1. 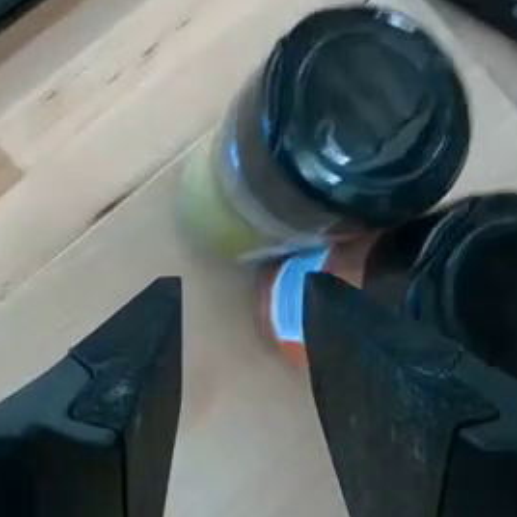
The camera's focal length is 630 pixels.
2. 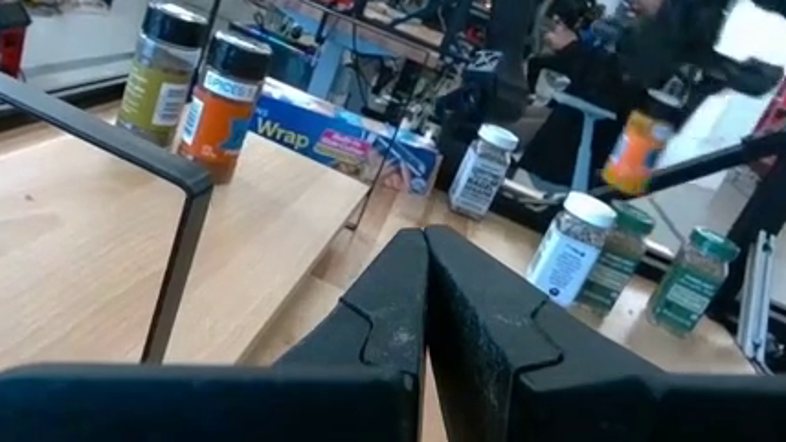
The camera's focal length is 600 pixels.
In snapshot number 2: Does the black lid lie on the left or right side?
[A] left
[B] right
A
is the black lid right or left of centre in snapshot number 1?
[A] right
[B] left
A
